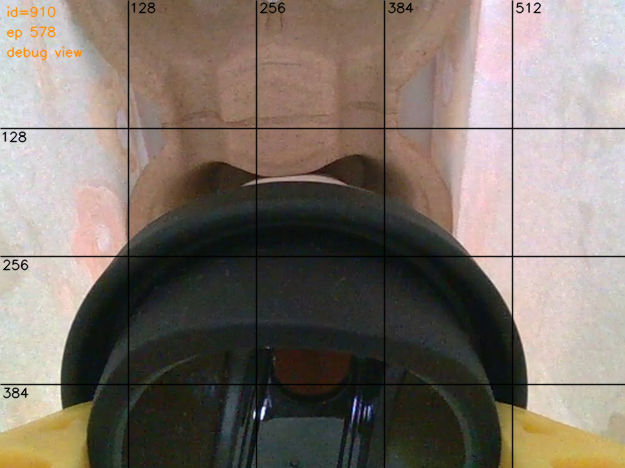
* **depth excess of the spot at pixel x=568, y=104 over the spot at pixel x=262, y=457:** 3.2 inches
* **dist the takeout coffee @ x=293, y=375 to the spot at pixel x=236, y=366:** 0.4 inches
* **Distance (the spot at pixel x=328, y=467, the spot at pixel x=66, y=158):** 5.3 inches
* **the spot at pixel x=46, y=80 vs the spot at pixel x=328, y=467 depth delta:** 2.8 inches
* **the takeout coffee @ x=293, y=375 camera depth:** 3.0 inches
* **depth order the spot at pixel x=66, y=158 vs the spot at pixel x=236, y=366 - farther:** The spot at pixel x=66, y=158
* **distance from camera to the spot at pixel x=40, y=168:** 6.4 inches
